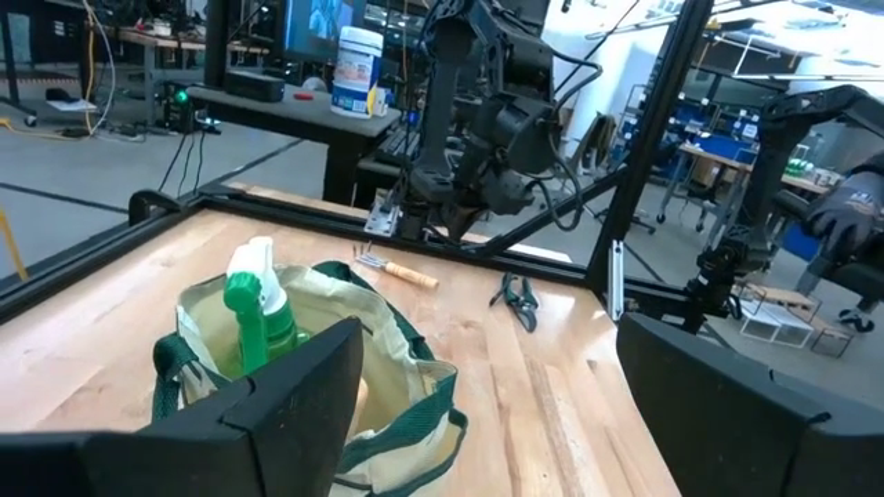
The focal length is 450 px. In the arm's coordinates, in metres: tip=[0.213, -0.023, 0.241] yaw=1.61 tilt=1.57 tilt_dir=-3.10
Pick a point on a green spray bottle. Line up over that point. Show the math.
Green spray bottle: pixel (257, 311)
Where the gripper would land: below the image
Gap right in the image ≈ -0.086 m
Gap up in the image ≈ 0.088 m
Image right, in the arm's axes = (cos(yaw), sin(yaw)) = (cos(1.61), sin(1.61)) = (-0.039, 0.999)
Image up, in the arm's axes = (-sin(yaw), cos(yaw)) = (-0.999, -0.039)
Move = gap right × image right + gap up × image up = -0.086 × (-0.039, 0.999) + 0.088 × (-0.999, -0.039) = (-0.085, -0.089) m
Target = tip + move = (0.213, -0.023) + (-0.085, -0.089) = (0.128, -0.112) m
Distance to move = √((-0.085)² + (-0.089)²) = 0.123 m
Lined up before moving (within 0.02 m)? 0.123 ≥ 0.02, so no
